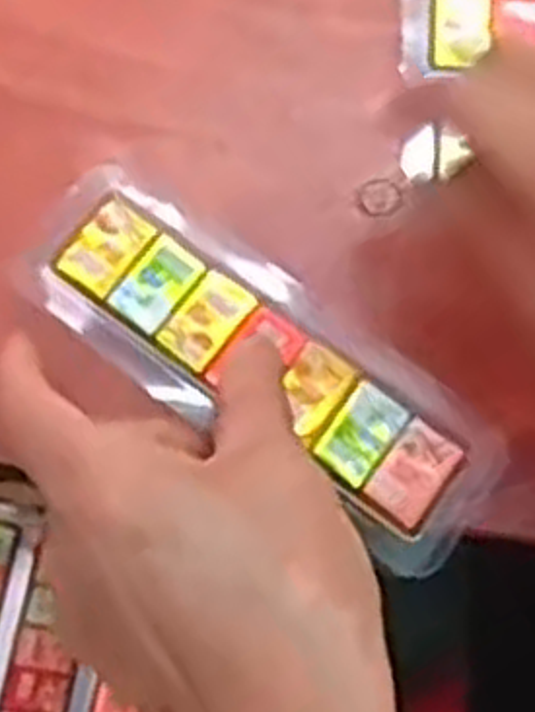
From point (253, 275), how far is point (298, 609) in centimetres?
10.7

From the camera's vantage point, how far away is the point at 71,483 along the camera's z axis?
0.31 metres

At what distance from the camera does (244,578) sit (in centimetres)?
28.8

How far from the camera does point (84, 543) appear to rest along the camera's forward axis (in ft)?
0.99

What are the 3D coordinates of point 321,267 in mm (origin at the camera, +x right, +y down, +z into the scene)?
(16, -26, 380)

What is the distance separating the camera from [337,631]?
287mm

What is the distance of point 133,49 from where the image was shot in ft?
1.30

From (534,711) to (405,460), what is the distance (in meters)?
0.23

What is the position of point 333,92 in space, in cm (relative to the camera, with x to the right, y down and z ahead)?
(2.0, -8.0, 39.5)

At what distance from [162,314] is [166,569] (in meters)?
0.09

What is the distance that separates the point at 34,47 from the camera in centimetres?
39.5

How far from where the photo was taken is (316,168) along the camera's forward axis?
38.9 centimetres

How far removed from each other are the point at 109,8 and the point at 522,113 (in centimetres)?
15.7

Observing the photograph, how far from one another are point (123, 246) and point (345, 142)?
0.248 feet

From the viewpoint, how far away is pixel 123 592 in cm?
29.9

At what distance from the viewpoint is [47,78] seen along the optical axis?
392 mm

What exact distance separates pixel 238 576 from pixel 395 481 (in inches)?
2.95

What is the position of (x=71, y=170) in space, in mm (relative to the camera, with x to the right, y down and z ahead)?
(-58, -55, 386)
